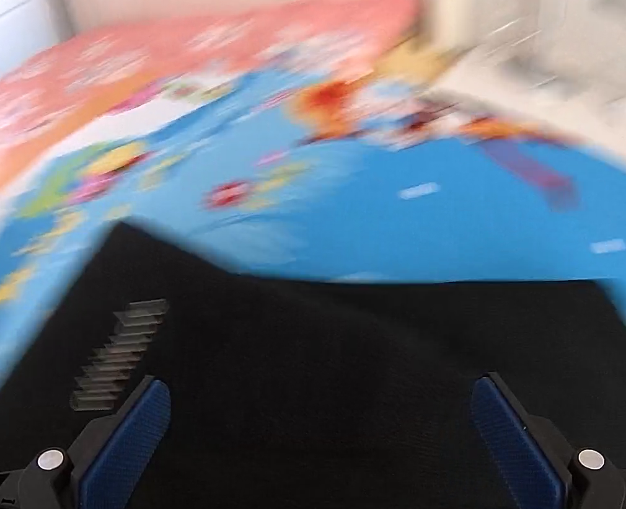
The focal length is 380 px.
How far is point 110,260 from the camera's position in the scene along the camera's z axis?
0.678ft

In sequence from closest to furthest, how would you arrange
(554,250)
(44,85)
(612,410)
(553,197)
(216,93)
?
(612,410), (554,250), (553,197), (216,93), (44,85)

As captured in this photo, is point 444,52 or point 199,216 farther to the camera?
point 444,52

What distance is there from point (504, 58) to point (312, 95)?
41.5cm

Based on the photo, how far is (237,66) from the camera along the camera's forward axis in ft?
1.795

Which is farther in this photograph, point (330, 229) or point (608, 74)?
point (608, 74)

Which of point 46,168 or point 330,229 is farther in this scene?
point 46,168

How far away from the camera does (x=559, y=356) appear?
0.167 metres

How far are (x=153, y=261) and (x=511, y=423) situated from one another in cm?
19.0

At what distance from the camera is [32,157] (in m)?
0.457

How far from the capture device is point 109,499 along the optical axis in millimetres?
64

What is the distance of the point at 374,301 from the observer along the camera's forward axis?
0.685ft

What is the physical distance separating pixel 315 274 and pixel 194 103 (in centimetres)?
37.6

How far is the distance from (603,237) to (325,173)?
24.3cm

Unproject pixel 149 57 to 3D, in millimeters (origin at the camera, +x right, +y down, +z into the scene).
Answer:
(-364, -440, 715)

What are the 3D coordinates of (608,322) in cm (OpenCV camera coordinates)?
(16.9, 3.6, 16.8)

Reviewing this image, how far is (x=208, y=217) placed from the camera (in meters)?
0.298

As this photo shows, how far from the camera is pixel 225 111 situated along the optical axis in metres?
0.450

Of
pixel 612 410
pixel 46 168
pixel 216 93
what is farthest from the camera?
pixel 216 93

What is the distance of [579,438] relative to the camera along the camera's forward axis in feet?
0.451

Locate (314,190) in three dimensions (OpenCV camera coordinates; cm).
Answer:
(0.1, -5.2, 30.6)

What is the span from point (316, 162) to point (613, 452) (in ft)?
1.015
